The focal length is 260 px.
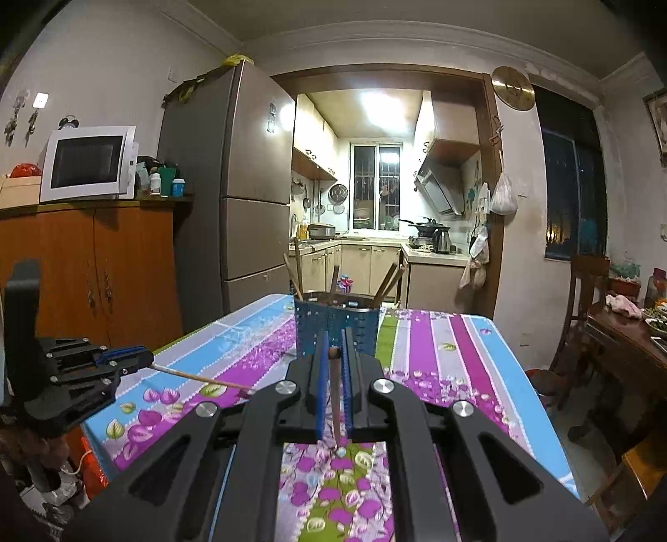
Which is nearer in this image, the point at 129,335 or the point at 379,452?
the point at 379,452

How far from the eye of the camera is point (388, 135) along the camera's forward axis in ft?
10.58

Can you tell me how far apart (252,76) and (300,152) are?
1237mm

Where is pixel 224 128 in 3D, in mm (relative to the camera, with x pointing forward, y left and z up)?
(912, 485, 649)

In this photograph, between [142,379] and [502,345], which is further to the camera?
[502,345]

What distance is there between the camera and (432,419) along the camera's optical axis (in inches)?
2.69

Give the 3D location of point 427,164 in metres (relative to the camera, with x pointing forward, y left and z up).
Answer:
(2.189, -0.892, 1.079)

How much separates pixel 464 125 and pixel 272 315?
72.63 inches

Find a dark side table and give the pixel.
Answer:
(625, 355)

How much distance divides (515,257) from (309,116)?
2.26 m

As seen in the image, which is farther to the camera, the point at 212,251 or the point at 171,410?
the point at 212,251

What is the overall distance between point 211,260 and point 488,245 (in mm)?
1587

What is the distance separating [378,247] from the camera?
3.26 meters

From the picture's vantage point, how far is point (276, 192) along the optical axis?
4.322 ft

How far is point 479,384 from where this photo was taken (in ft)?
1.29

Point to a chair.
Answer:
[584, 317]

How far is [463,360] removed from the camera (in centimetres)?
48.3

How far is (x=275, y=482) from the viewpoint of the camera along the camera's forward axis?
0.156 ft

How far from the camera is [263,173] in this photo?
1171 mm
